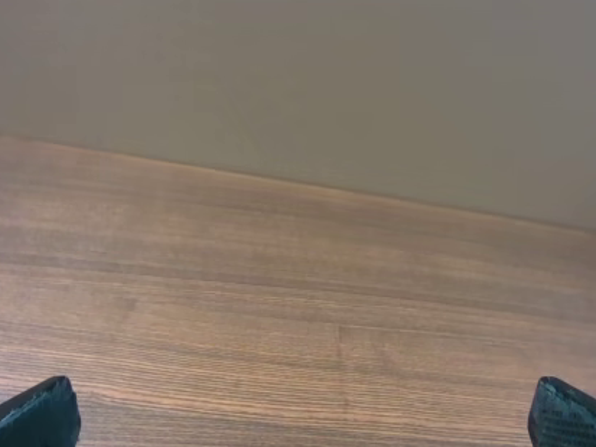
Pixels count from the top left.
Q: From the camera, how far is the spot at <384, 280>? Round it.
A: 46 cm.
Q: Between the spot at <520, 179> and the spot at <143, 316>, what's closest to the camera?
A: The spot at <143, 316>.
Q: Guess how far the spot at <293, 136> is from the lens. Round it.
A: 59 cm.
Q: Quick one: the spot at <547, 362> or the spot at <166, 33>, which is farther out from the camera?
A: The spot at <166, 33>.
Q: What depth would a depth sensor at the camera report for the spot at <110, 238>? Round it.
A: 43 cm.
